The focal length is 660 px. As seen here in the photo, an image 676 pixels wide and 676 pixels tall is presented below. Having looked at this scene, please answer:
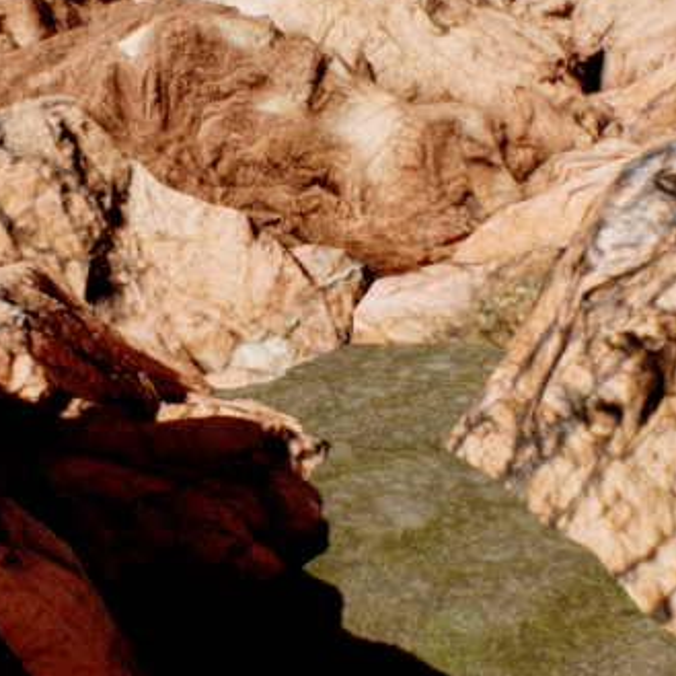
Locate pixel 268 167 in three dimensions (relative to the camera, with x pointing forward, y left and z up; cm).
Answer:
(2630, 293, 703)

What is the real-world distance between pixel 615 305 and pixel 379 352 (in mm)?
12530

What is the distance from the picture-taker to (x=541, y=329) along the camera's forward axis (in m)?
15.2

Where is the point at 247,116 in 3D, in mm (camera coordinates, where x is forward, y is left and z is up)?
(25976, 3746, 9140)

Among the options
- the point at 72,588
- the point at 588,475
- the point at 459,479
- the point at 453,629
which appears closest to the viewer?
the point at 72,588

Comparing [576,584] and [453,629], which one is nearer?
[453,629]

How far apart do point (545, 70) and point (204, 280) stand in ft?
70.5

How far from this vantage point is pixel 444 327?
2467 cm

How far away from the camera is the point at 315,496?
15006 millimetres

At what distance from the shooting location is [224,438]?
50.9 feet

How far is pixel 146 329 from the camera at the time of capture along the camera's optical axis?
77.7ft

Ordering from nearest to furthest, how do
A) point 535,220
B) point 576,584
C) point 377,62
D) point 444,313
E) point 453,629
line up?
point 453,629
point 576,584
point 444,313
point 535,220
point 377,62

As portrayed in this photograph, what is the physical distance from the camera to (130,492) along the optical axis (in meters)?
13.3

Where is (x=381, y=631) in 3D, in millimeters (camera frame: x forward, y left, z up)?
(11060, -546, -4495)

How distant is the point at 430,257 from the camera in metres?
28.7

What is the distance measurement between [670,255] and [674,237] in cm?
241

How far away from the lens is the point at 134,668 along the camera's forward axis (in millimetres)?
9285

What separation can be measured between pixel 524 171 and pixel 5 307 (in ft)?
80.2

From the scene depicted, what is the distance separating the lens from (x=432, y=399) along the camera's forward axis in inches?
787

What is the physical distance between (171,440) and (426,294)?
43.6 feet

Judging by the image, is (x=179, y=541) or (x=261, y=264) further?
(x=261, y=264)

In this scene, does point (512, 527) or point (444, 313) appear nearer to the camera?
point (512, 527)

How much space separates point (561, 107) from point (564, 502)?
1025 inches
